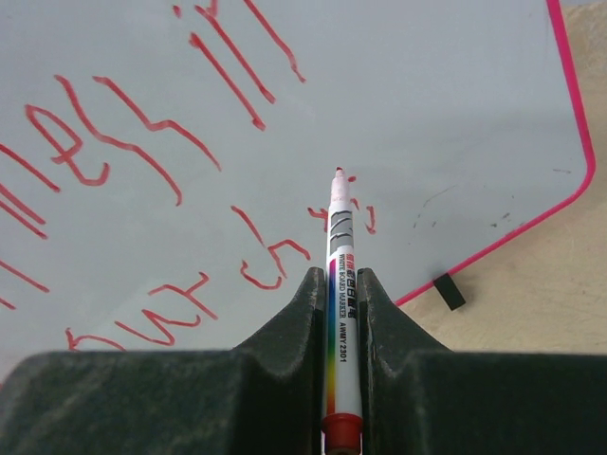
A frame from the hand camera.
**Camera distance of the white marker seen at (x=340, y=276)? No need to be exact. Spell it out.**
thirteen centimetres

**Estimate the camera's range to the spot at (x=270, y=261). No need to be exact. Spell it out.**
twenty-nine centimetres

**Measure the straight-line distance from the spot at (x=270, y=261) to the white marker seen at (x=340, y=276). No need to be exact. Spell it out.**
sixteen centimetres

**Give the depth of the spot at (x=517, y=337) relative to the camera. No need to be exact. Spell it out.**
twenty-eight centimetres

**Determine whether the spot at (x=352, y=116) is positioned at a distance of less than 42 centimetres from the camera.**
yes

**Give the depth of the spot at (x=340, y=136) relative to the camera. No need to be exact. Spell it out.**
twenty-five centimetres

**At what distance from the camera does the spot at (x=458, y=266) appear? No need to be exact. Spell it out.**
thirty centimetres

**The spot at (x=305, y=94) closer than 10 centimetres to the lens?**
no

